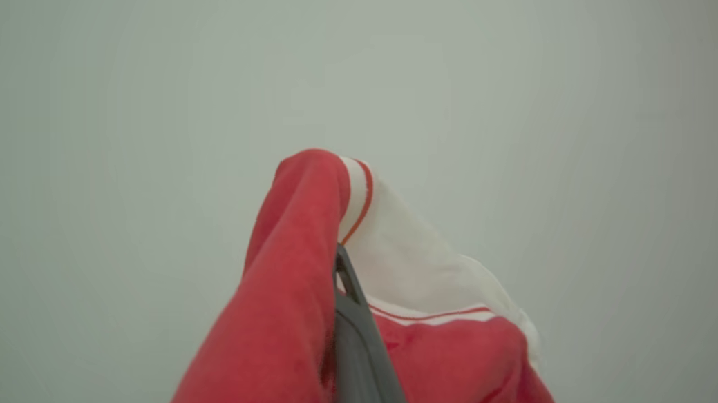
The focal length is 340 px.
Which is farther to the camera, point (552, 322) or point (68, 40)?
point (68, 40)

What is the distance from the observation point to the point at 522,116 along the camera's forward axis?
0.553 metres

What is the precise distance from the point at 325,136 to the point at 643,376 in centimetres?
62.1

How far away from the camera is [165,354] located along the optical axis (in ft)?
1.906

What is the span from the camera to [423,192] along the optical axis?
1.846 feet

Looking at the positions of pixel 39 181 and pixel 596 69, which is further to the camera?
pixel 39 181

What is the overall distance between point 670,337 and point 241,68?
81.3 centimetres

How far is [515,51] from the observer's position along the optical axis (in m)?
0.559

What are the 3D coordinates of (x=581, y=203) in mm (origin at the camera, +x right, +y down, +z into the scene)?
(333, 3, 537)

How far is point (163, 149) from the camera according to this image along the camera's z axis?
2.005ft

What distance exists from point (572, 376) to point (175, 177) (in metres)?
0.750

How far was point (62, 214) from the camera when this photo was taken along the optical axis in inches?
24.59

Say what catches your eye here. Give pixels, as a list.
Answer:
- clothing (284, 315)

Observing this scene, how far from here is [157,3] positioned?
2.035ft

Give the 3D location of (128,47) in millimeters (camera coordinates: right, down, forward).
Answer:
(-448, -300, 626)

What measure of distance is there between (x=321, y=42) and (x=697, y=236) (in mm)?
651

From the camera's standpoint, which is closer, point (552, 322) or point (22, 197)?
point (552, 322)

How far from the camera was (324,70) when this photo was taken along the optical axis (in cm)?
58.9
